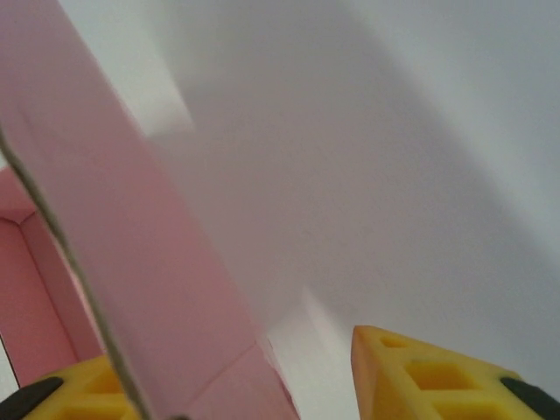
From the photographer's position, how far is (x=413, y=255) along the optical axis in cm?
19.8

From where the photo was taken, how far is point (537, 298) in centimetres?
18.6

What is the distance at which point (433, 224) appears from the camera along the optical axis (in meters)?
0.201

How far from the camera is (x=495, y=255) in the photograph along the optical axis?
19.4cm

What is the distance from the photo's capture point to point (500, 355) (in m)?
0.181

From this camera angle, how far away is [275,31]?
0.245 m

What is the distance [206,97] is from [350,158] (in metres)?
0.108

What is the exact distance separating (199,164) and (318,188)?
8.0 centimetres

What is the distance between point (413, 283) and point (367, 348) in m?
0.128

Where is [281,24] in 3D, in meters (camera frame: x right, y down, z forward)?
(0.000, -0.135, 0.247)

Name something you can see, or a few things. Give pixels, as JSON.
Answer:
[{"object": "pink wall", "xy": [132, 254]}]

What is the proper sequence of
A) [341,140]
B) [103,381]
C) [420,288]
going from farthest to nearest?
[341,140] → [420,288] → [103,381]

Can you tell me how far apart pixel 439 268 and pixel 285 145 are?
0.119 meters

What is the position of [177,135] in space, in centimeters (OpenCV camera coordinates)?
(-7.1, -5.0, 23.2)

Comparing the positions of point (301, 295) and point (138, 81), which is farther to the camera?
point (138, 81)

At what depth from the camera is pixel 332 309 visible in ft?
0.639

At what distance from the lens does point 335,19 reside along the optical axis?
243 mm

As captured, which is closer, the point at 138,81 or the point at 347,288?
the point at 347,288
